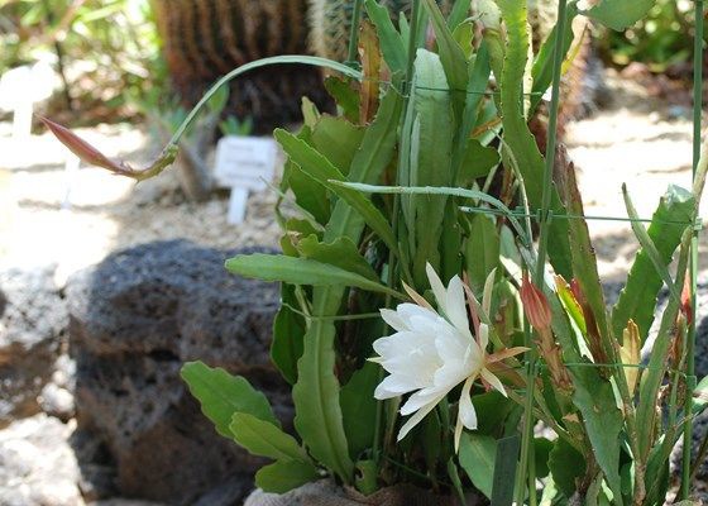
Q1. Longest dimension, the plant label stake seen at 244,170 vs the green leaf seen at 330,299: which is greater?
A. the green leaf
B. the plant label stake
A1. A

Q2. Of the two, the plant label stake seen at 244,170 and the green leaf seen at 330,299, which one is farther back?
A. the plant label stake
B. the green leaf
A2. A

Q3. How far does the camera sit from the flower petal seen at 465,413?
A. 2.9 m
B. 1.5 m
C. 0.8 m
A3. B

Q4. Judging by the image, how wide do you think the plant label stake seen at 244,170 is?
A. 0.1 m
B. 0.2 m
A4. A

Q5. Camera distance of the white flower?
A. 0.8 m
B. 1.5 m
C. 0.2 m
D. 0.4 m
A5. B

